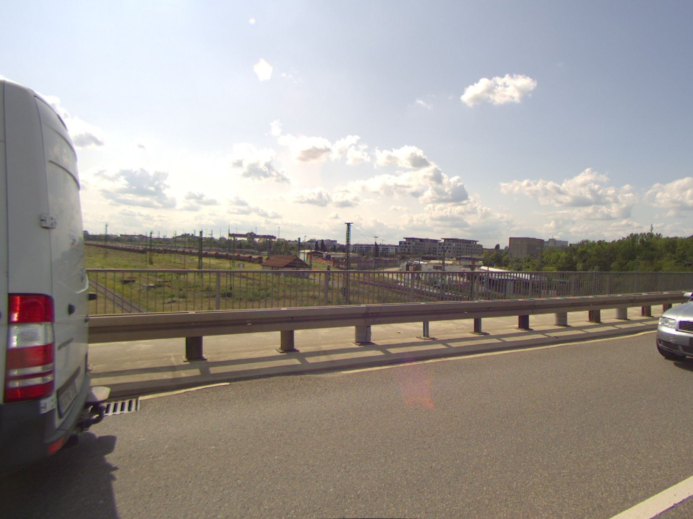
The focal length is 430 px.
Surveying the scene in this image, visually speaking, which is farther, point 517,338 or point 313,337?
point 517,338

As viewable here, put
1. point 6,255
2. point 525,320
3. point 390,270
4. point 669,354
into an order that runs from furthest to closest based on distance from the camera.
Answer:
point 390,270 > point 525,320 > point 669,354 > point 6,255

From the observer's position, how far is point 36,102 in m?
2.62

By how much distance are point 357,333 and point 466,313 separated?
2219mm

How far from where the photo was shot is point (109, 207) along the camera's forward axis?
2.63 meters

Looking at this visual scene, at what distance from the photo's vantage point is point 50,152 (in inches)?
102

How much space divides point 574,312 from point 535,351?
5009 millimetres

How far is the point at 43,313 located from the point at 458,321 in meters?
8.03

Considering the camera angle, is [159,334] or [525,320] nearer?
[159,334]

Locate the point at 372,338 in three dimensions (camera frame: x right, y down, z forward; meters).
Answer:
(0.47, 1.33, 7.38)

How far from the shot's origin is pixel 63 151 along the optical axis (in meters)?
2.61

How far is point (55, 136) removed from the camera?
8.56 feet

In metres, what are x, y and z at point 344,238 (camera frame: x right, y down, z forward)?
(-0.13, -3.52, 75.65)

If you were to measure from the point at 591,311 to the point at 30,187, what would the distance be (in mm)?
11119

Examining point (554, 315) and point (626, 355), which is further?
point (554, 315)

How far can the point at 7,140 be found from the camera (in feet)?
8.20

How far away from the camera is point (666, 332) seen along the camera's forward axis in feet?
20.8

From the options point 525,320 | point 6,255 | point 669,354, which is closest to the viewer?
point 6,255

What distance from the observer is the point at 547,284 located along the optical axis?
13640 mm

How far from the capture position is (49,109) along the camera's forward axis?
2.64 metres

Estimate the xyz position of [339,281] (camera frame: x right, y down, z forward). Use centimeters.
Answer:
(-13, 48, 987)

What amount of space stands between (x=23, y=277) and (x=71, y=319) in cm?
32

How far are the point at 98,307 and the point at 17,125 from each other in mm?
1079
